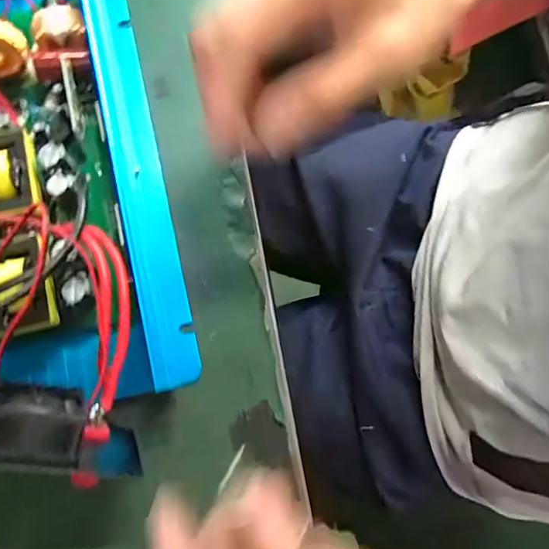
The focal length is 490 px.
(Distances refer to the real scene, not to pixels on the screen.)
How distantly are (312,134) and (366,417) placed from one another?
0.308 meters

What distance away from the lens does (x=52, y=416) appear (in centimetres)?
19.2

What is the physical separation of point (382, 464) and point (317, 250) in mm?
214

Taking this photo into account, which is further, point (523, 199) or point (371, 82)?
point (523, 199)

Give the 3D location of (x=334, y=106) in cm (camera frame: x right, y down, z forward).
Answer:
(2.3, -6.9, 20.4)

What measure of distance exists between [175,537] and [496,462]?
0.900 ft

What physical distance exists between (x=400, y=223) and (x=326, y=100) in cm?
27.8

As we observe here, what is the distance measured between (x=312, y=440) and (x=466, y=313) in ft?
0.559

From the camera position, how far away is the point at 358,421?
0.446m

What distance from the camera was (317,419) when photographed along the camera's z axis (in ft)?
1.462

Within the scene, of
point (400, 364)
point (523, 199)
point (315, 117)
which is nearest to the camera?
point (315, 117)

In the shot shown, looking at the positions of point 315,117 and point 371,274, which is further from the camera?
point 371,274

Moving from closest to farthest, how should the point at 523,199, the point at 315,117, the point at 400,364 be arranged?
the point at 315,117 < the point at 523,199 < the point at 400,364

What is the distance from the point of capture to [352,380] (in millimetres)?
453

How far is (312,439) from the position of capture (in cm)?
44.4

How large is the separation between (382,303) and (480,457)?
141 mm

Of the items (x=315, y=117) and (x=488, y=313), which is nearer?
(x=315, y=117)

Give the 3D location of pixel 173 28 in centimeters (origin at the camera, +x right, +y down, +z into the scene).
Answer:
(-7.2, -17.3, 33.3)

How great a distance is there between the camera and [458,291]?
38.6 cm

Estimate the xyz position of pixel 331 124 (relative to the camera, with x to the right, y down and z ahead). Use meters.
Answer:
(0.022, -0.062, 0.205)

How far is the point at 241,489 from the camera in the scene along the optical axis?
0.185 meters

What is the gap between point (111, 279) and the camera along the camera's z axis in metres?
0.240

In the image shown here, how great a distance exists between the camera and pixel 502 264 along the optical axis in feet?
1.217
